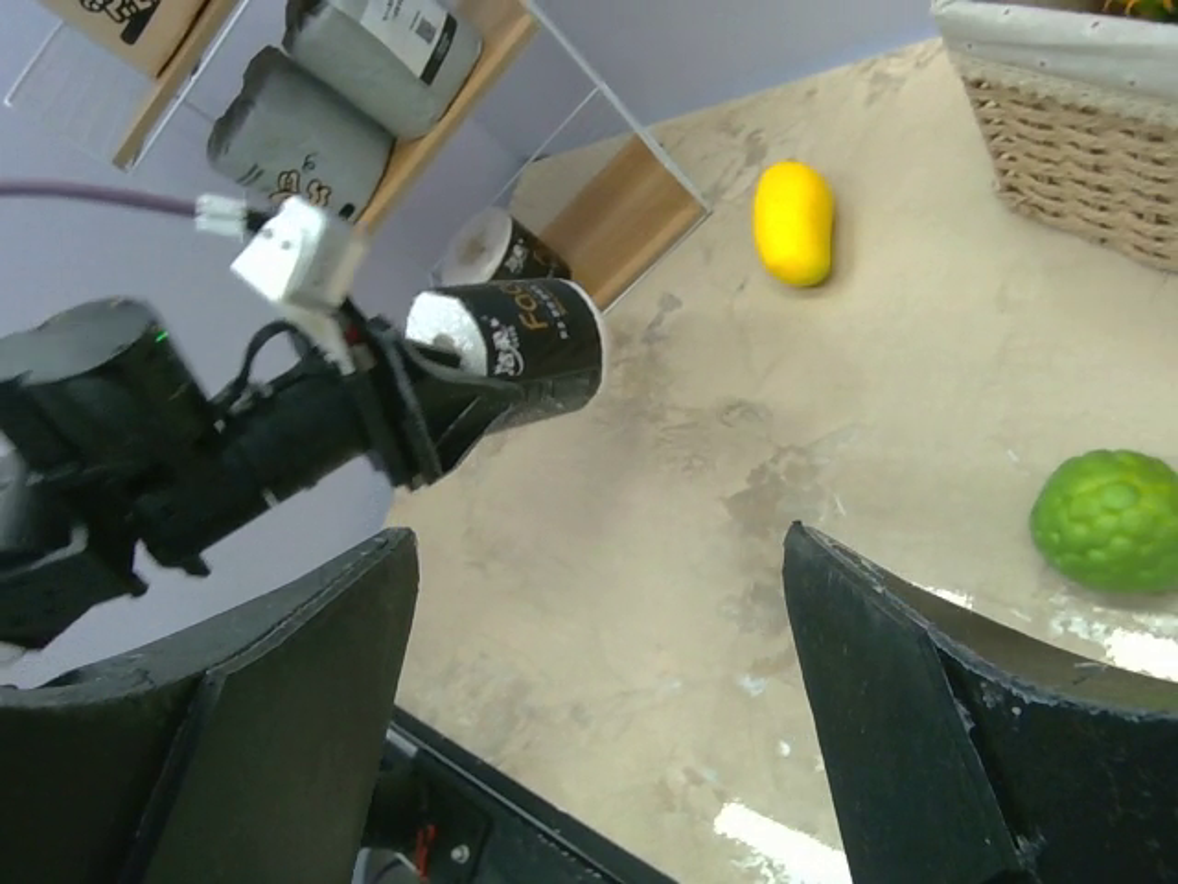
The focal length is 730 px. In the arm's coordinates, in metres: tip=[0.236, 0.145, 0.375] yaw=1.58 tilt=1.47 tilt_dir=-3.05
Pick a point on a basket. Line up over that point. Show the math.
Basket: at (1070, 83)
Where the gripper would land: (1031, 759)
Error right in the picture ≈ 0.136 m
Error up in the picture ≈ 0.276 m
Picture right, in the arm's axes = (cos(yaw), sin(yaw)) = (cos(1.58), sin(1.58)) = (-0.009, 1.000)
Picture up, in the arm's axes = (-sin(yaw), cos(yaw)) = (-1.000, -0.009)
Move = error right × picture right + error up × picture up = 0.136 × (-0.009, 1.000) + 0.276 × (-1.000, -0.009) = (-0.277, 0.134) m
New position = tip + move = (0.236, 0.145) + (-0.277, 0.134) = (-0.041, 0.279) m
Distance to move = √((-0.277)² + 0.134²) = 0.308 m
Lined up already (within 0.02 m)? 0.308 ≥ 0.02, so no
